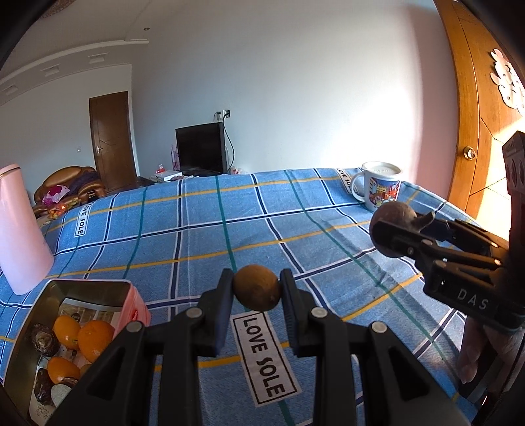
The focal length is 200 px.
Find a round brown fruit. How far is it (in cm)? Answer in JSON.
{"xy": [256, 286], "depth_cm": 10.2}
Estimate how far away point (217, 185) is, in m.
0.393
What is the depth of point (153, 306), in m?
0.188
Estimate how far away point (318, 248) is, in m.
0.278
